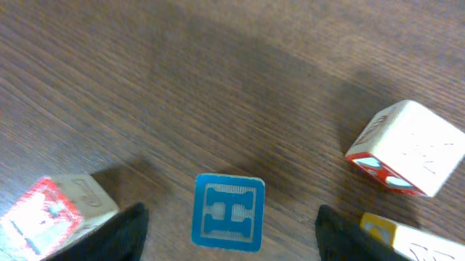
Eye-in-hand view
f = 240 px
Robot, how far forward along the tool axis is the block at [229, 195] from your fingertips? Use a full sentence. The block at [229, 195] lies ahead of the gripper tips, along the gripper axis, by 0.008 m.
